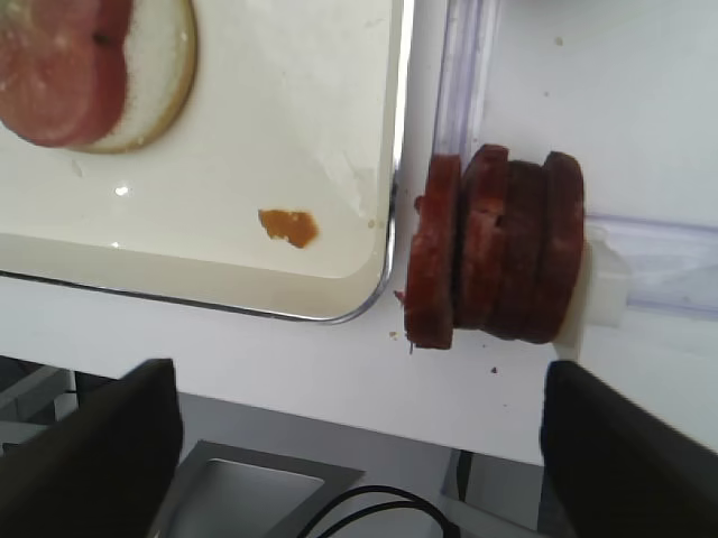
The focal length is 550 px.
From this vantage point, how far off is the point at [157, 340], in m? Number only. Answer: 0.264
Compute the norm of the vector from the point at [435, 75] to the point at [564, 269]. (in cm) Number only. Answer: 8.9
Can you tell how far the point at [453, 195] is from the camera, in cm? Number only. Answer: 15.2
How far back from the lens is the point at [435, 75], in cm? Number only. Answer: 20.0
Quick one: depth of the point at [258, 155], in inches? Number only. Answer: 8.7
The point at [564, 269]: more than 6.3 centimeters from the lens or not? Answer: yes
